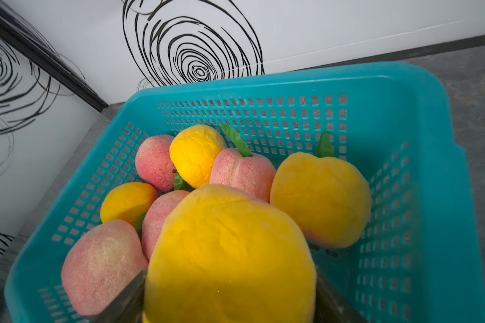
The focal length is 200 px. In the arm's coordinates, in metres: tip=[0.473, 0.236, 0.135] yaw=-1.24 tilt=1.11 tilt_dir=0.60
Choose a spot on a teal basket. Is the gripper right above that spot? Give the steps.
Teal basket: pixel (408, 275)
Spot straight below the gripper: (240, 259)
Gap right in the picture ≈ 0.068 m
Gap up in the picture ≈ -0.004 m
Picture right, in the arm's axes = (cos(yaw), sin(yaw)) = (cos(-1.24), sin(-1.24)) = (0.325, -0.946)
Picture up, in the arm's axes = (-sin(yaw), cos(yaw)) = (0.946, 0.325)
Move = gap right × picture right + gap up × picture up = 0.068 × (0.325, -0.946) + (-0.004) × (0.946, 0.325) = (0.018, -0.066) m
New position = tip + move = (0.473, 0.236) + (0.018, -0.066) = (0.491, 0.170) m
Distance to move = √(0.018² + (-0.066)²) = 0.068 m
Lined up (within 0.02 m)? 0.068 ≥ 0.02, so no
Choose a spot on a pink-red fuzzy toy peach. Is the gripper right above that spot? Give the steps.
Pink-red fuzzy toy peach: pixel (106, 260)
Spot straight below the gripper: (240, 259)
Gap right in the picture ≈ -0.143 m
Gap up in the picture ≈ 0.006 m
Picture right, in the arm's axes = (cos(yaw), sin(yaw)) = (cos(-1.24), sin(-1.24)) = (0.325, -0.946)
Picture up, in the arm's axes = (-sin(yaw), cos(yaw)) = (0.946, 0.325)
Move = gap right × picture right + gap up × picture up = -0.143 × (0.325, -0.946) + 0.006 × (0.946, 0.325) = (-0.041, 0.137) m
New position = tip + move = (0.473, 0.236) + (-0.041, 0.137) = (0.432, 0.373) m
Distance to move = √((-0.041)² + 0.137²) = 0.143 m
Lined up (within 0.02 m)? 0.143 ≥ 0.02, so no
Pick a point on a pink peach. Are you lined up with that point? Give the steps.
Pink peach: pixel (153, 164)
Spot straight below the gripper: (240, 259)
Gap right in the picture ≈ -0.153 m
Gap up in the picture ≈ 0.112 m
Picture right, in the arm's axes = (cos(yaw), sin(yaw)) = (cos(-1.24), sin(-1.24)) = (0.325, -0.946)
Picture up, in the arm's axes = (-sin(yaw), cos(yaw)) = (0.946, 0.325)
Move = gap right × picture right + gap up × picture up = -0.153 × (0.325, -0.946) + 0.112 × (0.946, 0.325) = (0.056, 0.181) m
New position = tip + move = (0.473, 0.236) + (0.056, 0.181) = (0.529, 0.417) m
Distance to move = √(0.056² + 0.181²) = 0.189 m
Lined up (within 0.02 m)? 0.189 ≥ 0.02, so no
